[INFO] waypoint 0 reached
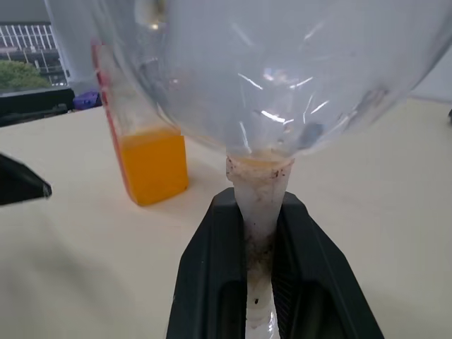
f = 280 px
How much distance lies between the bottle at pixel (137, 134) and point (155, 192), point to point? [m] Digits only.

0.060

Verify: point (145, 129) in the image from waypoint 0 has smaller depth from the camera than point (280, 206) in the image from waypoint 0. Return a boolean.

false

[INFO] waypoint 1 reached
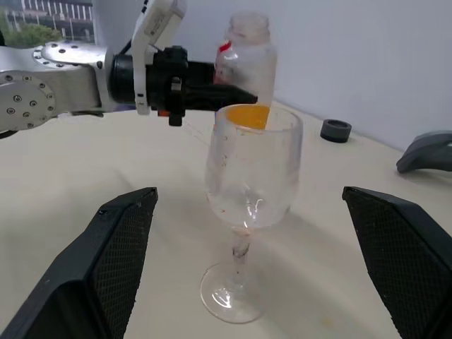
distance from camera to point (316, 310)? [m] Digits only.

0.253

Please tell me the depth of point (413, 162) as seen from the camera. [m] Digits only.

0.474

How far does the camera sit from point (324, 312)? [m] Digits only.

0.252

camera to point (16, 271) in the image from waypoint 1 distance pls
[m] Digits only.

0.264

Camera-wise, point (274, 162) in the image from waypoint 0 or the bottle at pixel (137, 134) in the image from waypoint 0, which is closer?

point (274, 162) in the image from waypoint 0

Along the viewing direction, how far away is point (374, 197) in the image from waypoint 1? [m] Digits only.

0.085

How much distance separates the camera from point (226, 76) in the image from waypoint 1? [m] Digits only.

0.256

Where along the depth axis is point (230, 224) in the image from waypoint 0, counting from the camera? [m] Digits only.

0.069

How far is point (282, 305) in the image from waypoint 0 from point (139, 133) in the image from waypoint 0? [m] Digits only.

0.199

